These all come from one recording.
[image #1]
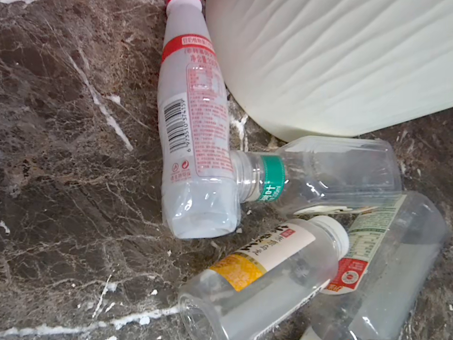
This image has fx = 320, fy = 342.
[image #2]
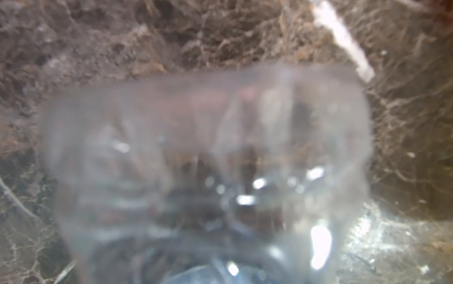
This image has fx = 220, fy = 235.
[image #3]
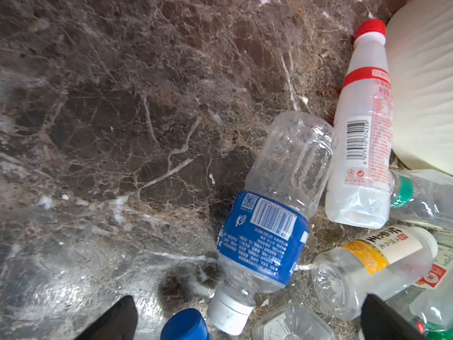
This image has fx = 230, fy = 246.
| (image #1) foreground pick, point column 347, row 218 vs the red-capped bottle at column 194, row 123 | The red-capped bottle at column 194, row 123. |
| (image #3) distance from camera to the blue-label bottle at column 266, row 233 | 15.2 centimetres. |
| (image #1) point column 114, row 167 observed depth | 24.3 centimetres. |
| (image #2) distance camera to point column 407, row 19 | 7.8 centimetres. |
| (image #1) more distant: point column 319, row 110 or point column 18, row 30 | Point column 319, row 110. |
